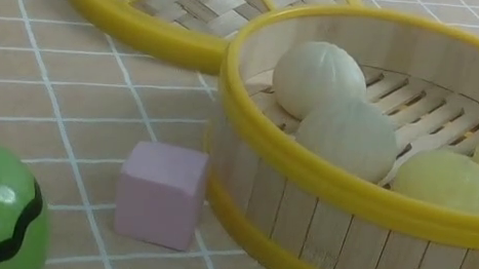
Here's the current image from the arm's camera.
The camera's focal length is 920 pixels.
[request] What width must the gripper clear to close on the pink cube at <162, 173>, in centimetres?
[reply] 3.9 centimetres.
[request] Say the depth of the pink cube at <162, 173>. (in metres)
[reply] 0.424 metres.
